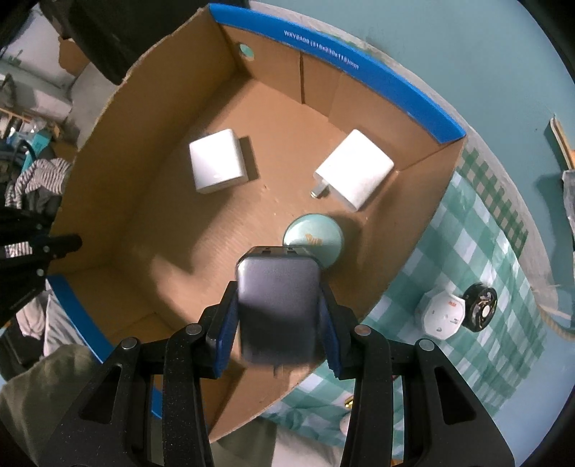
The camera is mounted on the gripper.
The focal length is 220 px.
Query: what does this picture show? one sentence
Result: a black gripper is holding a dark object over an open cardboard box with a few white blocks and a round pale teal thing inside.
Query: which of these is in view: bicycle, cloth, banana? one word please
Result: cloth
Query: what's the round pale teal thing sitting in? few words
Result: in the cardboard box
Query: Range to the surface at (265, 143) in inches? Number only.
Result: 8.4
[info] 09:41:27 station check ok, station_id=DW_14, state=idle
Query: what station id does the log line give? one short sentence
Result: the station id is DW_14.
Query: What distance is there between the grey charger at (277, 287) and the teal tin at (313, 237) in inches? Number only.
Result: 2.4
